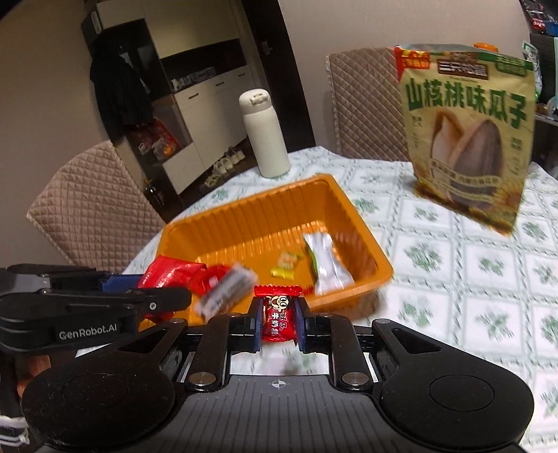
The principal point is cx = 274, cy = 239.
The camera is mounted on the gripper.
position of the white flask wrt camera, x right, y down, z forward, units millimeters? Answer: -41, -249, 441
